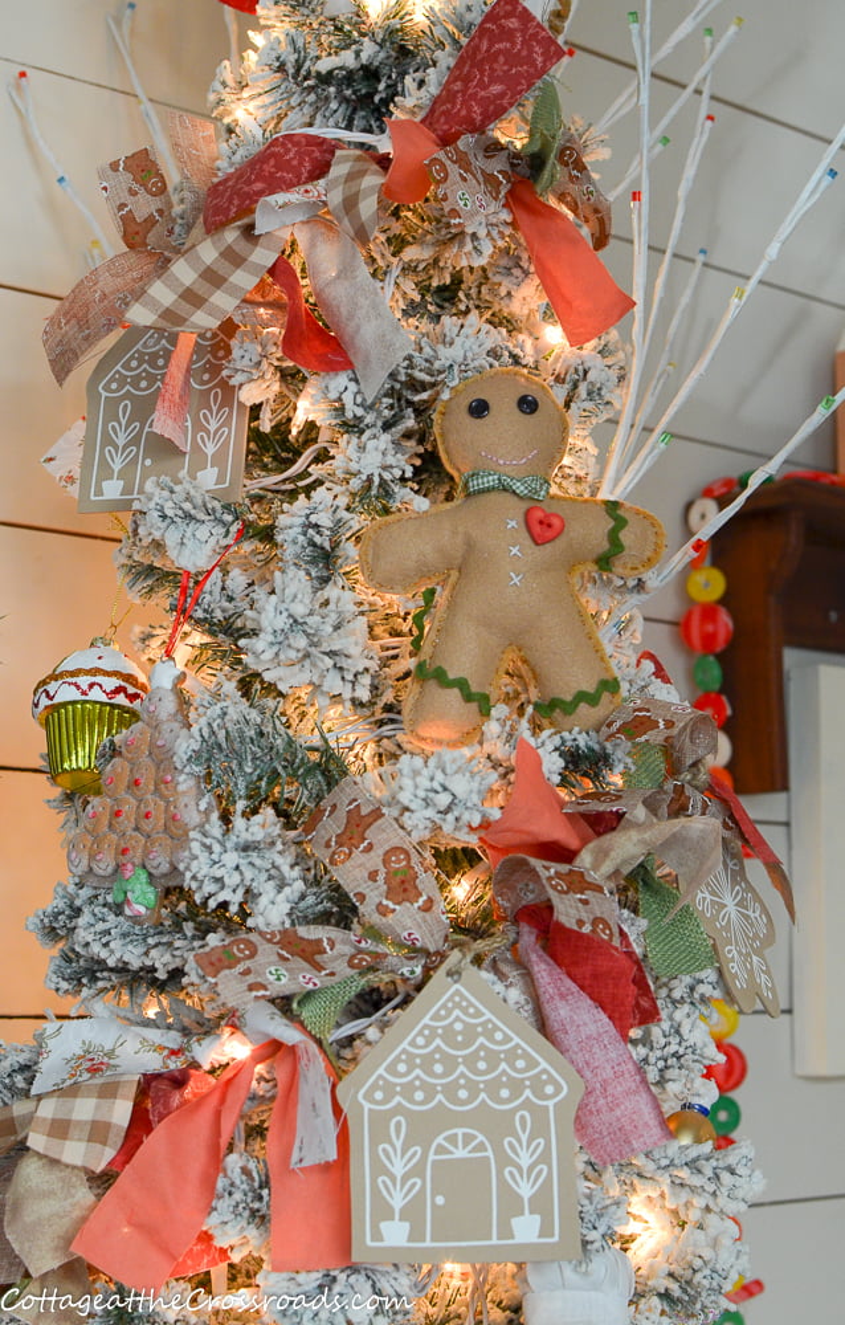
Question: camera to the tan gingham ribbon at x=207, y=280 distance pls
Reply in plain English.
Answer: 101.3 centimetres, roughly.

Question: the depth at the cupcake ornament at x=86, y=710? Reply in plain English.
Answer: It's roughly 105.1 centimetres from the lens.

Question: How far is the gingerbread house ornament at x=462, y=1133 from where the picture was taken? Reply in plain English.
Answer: 89.9 centimetres from the camera.

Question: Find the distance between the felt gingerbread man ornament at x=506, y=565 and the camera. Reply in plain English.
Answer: 99.7 centimetres or so.

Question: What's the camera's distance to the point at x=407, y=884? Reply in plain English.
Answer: Approximately 93.4 centimetres.

